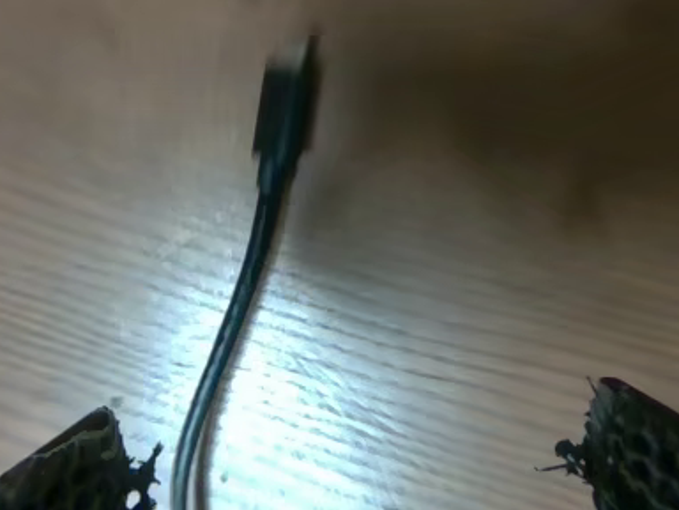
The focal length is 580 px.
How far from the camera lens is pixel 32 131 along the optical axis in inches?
6.15

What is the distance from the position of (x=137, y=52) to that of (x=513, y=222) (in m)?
0.107

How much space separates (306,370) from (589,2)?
0.385 feet

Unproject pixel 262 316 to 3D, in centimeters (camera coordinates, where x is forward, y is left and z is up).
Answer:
(15.9, 2.1, -1.7)

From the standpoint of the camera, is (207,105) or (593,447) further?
(207,105)

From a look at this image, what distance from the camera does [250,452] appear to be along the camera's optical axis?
16.7 cm

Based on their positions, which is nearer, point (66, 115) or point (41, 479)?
point (41, 479)

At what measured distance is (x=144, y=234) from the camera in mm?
158

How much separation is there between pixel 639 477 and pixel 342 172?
97 mm

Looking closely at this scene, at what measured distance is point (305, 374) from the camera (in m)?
0.161

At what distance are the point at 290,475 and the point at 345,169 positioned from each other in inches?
3.51

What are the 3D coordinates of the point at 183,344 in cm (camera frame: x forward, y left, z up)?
(16.3, 4.4, -2.5)

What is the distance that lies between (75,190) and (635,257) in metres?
0.150

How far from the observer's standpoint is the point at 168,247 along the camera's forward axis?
15.8 cm

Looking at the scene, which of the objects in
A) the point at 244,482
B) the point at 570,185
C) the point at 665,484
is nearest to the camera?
the point at 665,484

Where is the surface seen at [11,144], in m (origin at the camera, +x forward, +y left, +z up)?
(0.158, 0.092, 0.031)

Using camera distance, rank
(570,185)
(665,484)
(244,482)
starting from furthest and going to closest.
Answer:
(244,482) → (570,185) → (665,484)

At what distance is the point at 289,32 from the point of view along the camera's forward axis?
143mm

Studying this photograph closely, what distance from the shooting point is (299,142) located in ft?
0.484

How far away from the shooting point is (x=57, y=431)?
0.174 meters

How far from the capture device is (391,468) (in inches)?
6.42

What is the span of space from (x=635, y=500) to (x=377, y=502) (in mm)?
104

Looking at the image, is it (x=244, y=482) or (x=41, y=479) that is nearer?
(x=41, y=479)
